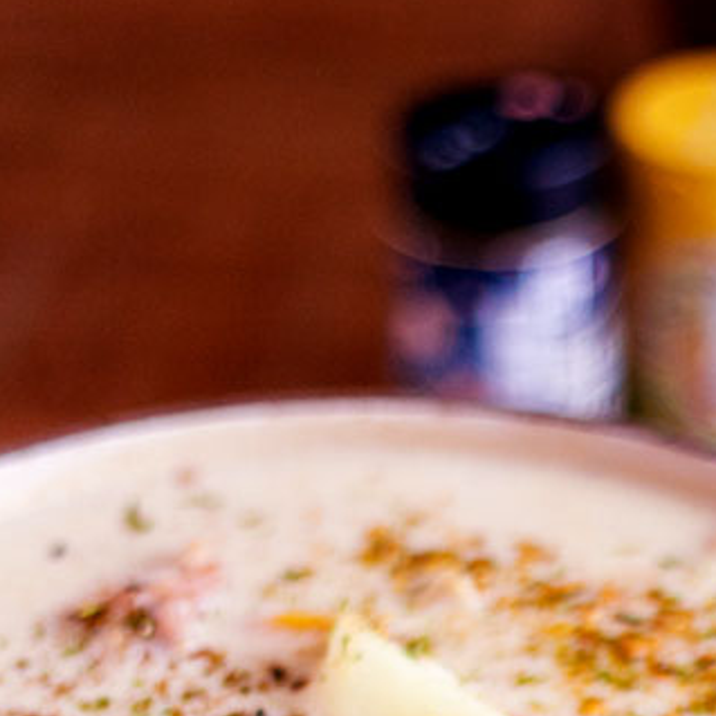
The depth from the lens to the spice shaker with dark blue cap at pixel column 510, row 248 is 59cm.
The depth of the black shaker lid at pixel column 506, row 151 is 59cm.
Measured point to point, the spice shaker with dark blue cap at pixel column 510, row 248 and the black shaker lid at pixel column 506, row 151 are 2cm apart.
